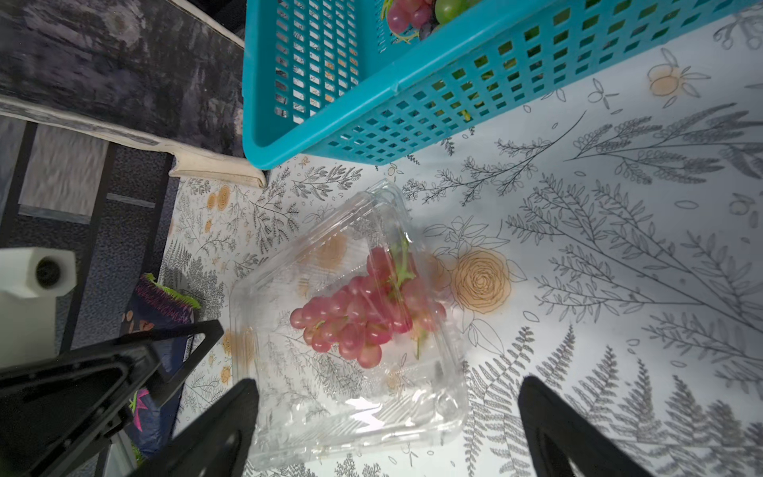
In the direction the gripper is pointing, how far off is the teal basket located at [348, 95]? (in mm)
76

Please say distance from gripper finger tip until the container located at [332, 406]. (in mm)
175

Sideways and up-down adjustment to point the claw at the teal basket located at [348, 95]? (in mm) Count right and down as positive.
[-18, -89]

